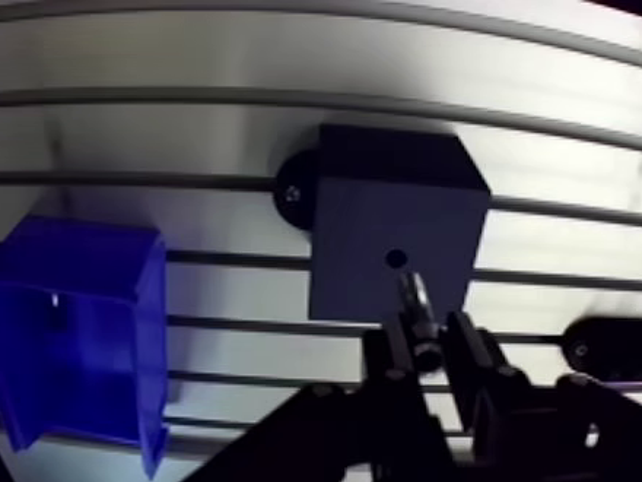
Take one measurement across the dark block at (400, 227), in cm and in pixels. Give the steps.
True span ≈ 7.2 cm
Edge pixels: (315, 221), (480, 233)
Span in pixels = √((480 - 315)² + (233 - 221)²) = 165 px
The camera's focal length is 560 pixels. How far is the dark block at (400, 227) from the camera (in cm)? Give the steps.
Distance = focal length · true span / span in pixels = 560 · 7.2 / 165 = 24.4 cm
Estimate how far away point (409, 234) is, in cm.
24.1
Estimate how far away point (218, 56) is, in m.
0.262
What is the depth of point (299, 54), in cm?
26.2
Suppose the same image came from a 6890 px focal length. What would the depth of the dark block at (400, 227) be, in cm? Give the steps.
Distance = focal length · true span / span in pixels = 6890 · 7.2 / 165 = 300.7 cm
